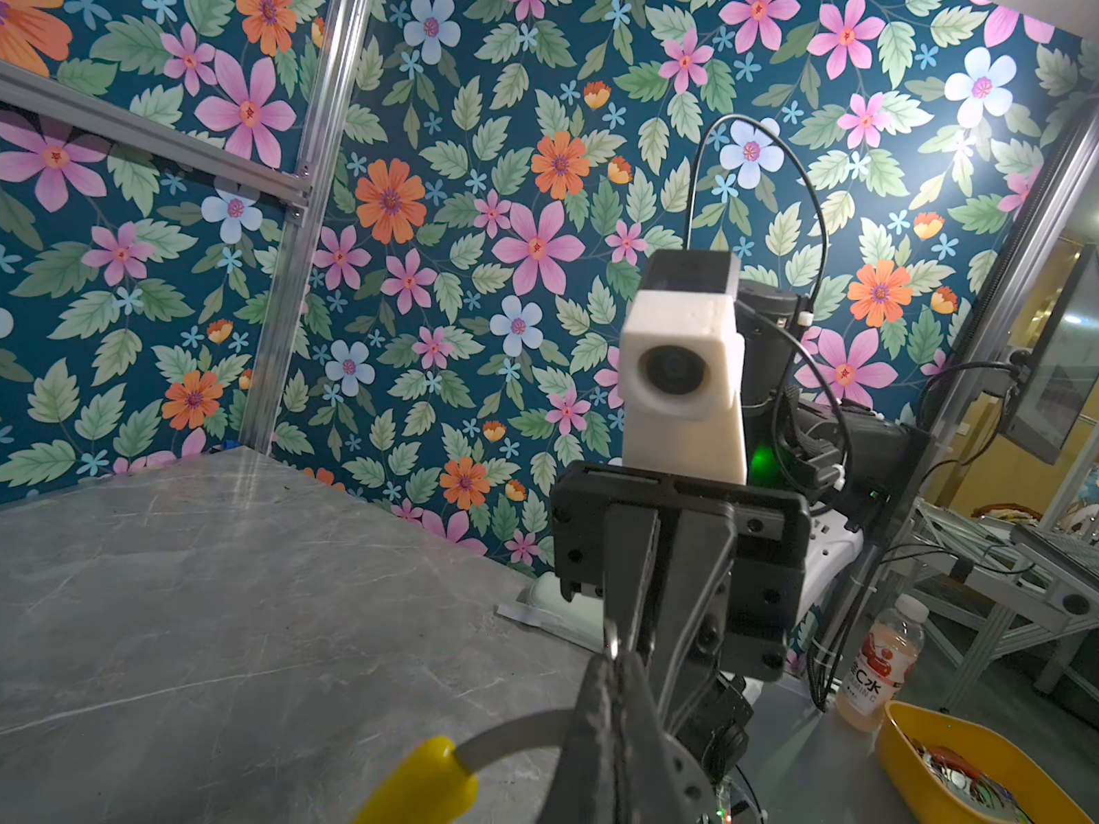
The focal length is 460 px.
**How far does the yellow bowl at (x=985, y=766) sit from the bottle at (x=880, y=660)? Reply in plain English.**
The distance is about 8.6 in.

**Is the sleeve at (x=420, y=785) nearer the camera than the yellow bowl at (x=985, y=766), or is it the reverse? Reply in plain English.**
The sleeve is closer to the camera.

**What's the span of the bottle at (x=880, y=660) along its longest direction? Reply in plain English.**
It comes to about 7.8 in.

